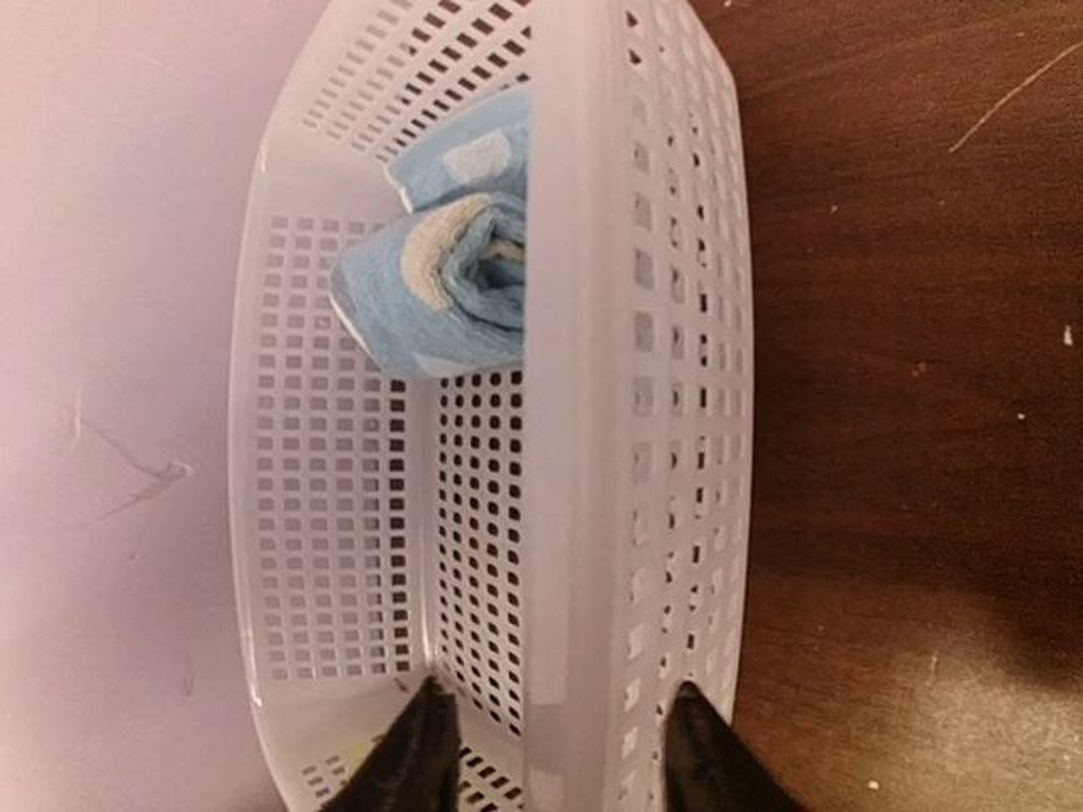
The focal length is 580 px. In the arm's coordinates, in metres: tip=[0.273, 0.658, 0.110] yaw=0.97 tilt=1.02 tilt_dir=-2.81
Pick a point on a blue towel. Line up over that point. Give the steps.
Blue towel: pixel (427, 295)
Spot straight below the gripper: (717, 652)
Gap right in the picture ≈ -0.072 m
Gap up in the picture ≈ 0.095 m
Picture right, in the arm's axes = (cos(yaw), sin(yaw)) = (cos(0.97), sin(0.97)) = (0.565, 0.825)
Picture up, in the arm's axes = (-sin(yaw), cos(yaw)) = (-0.825, 0.565)
Move = gap right × picture right + gap up × picture up = -0.072 × (0.565, 0.825) + 0.095 × (-0.825, 0.565) = (-0.119, -0.006) m
Target = tip + move = (0.273, 0.658) + (-0.119, -0.006) = (0.154, 0.652) m
Length of the move = √((-0.119)² + (-0.006)²) = 0.119 m
Already lined up (within 0.02 m)? 0.119 ≥ 0.02, so no
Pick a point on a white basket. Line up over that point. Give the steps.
White basket: pixel (535, 533)
Spot straight below the gripper: (717, 652)
Gap right in the picture ≈ 0.019 m (measured parallel to the ground, though from here the point appears left of the landing spot)
Gap up in the picture ≈ 0.035 m
Picture right, in the arm's axes = (cos(yaw), sin(yaw)) = (cos(0.97), sin(0.97)) = (0.565, 0.825)
Picture up, in the arm's axes = (-sin(yaw), cos(yaw)) = (-0.825, 0.565)
Move = gap right × picture right + gap up × picture up = 0.019 × (0.565, 0.825) + 0.035 × (-0.825, 0.565) = (-0.018, 0.035) m
Target = tip + move = (0.273, 0.658) + (-0.018, 0.035) = (0.255, 0.693) m
Length of the move = √((-0.018)² + 0.035²) = 0.039 m
Already lined up (within 0.02 m)? 0.039 ≥ 0.02, so no
